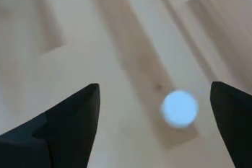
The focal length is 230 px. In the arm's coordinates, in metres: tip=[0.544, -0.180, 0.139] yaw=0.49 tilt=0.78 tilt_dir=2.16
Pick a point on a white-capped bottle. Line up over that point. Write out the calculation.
White-capped bottle: pixel (179, 108)
Spot straight below the gripper: (156, 127)
Error right in the image ≈ 0.019 m
Error up in the image ≈ 0.007 m
Image right, in the arm's axes = (cos(yaw), sin(yaw)) = (cos(0.49), sin(0.49)) = (0.882, 0.471)
Image up, in the arm's axes = (-sin(yaw), cos(yaw)) = (-0.471, 0.882)
Move = error right × image right + error up × image up = 0.019 × (0.882, 0.471) + 0.007 × (-0.471, 0.882) = (0.013, 0.015) m
Goal = tip + move = (0.544, -0.180) + (0.013, 0.015) = (0.557, -0.165) m
Length of the move = √(0.013² + 0.015²) = 0.01985 m
Already lined up (within 0.02 m)? 0.01985 < 0.02, so yes
